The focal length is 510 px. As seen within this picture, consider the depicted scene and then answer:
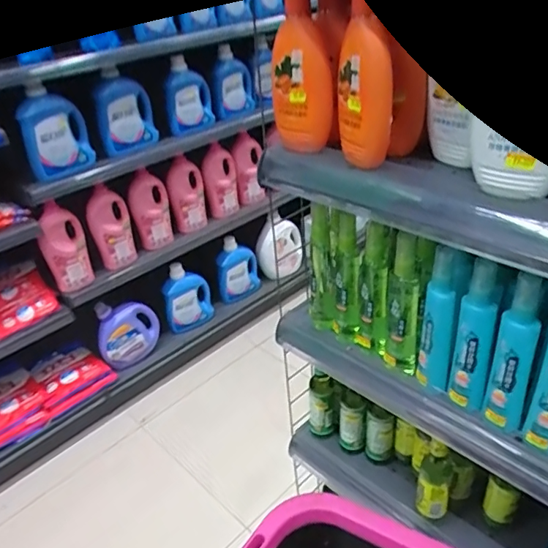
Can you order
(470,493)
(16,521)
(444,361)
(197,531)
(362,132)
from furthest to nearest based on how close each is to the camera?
(197,531), (16,521), (470,493), (444,361), (362,132)

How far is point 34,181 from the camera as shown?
1.635 m

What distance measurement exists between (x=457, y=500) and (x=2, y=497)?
1.527 m

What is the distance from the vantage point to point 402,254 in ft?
1.730

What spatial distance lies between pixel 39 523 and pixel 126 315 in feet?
2.394

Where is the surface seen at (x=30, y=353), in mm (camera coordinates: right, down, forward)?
(-867, 284, 1819)

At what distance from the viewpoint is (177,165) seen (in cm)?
190.3

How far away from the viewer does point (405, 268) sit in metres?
0.532

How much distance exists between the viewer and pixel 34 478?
1.704m

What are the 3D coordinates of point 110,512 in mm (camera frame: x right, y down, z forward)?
(-575, 837, 1795)

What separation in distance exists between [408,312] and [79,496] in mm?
1608

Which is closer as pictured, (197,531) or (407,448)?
(407,448)

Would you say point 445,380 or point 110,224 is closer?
point 445,380

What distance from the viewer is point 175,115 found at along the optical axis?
190.8 centimetres

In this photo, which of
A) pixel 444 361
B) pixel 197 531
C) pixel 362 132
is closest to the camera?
pixel 362 132

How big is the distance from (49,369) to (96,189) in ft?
2.278

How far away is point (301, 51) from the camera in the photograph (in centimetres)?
50.2

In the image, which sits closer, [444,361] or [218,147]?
[444,361]

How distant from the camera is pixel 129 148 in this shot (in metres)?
1.782

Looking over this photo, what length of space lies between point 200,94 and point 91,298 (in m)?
0.843

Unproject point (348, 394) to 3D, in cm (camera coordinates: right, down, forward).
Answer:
(10.9, 17.6, 74.6)

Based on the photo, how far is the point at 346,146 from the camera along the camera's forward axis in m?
0.517

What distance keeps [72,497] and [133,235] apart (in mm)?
923
